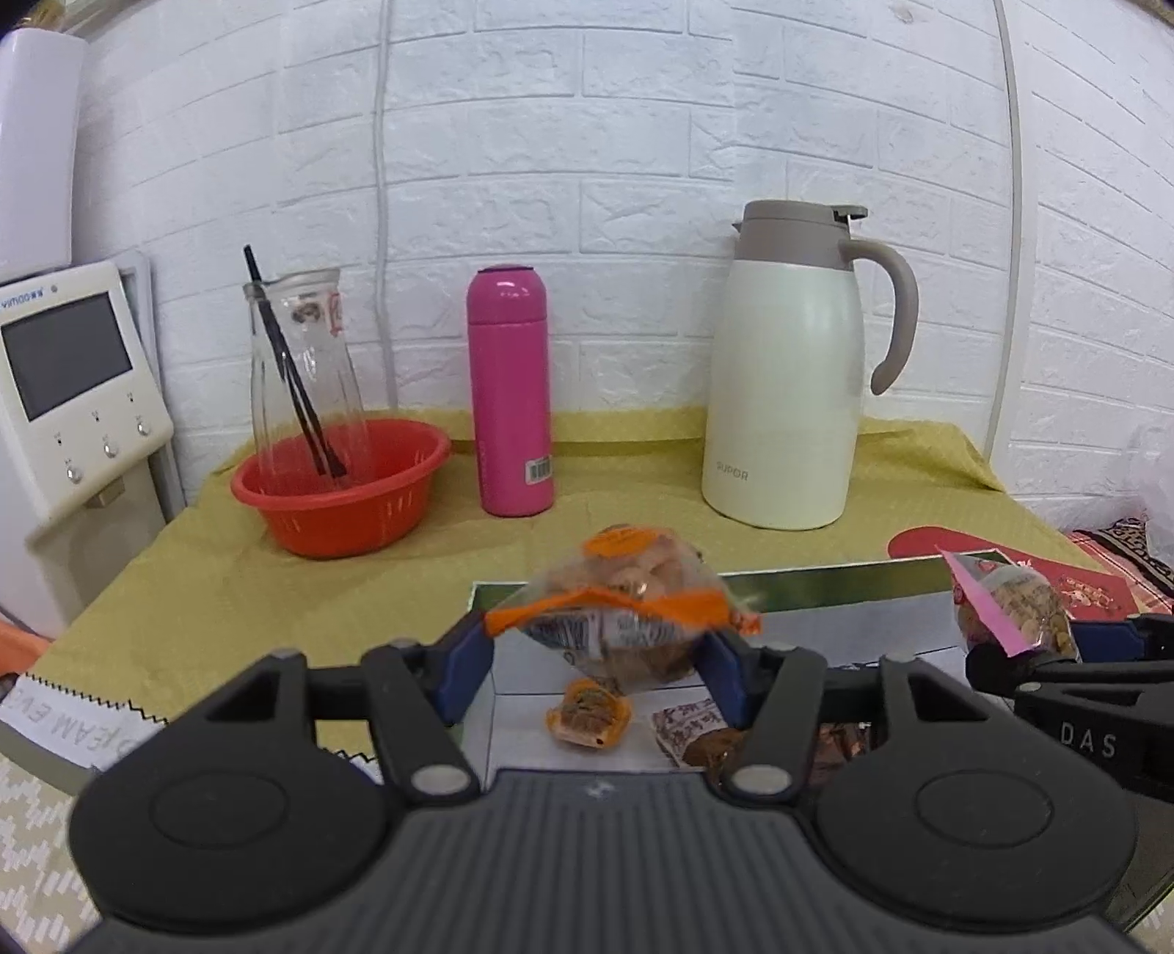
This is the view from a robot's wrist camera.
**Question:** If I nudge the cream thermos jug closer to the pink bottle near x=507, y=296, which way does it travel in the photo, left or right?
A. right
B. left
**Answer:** B

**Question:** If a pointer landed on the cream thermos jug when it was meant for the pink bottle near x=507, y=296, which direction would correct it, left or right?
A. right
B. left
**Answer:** B

